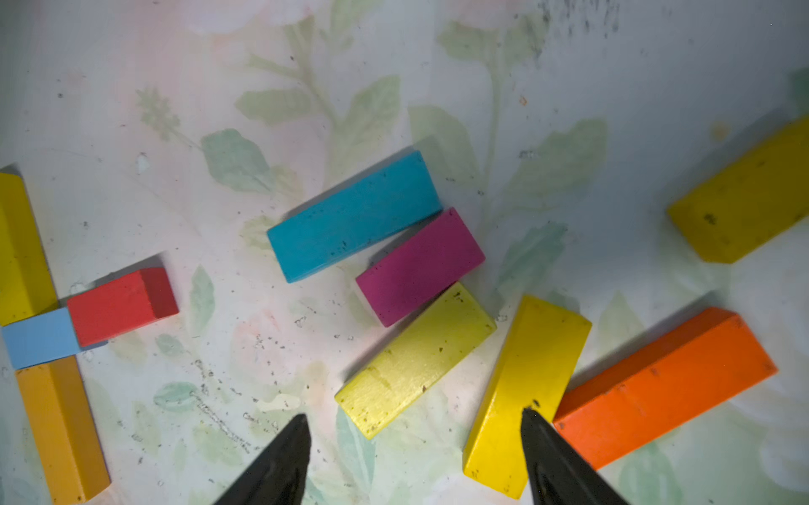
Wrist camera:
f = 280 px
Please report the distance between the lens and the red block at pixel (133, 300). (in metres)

I'd estimate 0.167 metres.

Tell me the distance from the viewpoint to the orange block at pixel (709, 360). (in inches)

That's 4.8 inches.

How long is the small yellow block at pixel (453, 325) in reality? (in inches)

Somewhere around 3.5 inches.

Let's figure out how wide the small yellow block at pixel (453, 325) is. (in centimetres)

Best guess: 2.8 centimetres.

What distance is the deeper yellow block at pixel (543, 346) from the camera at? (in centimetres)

Looks like 13.2 centimetres.

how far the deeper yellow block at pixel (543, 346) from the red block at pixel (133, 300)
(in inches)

Around 9.0 inches, point to point.

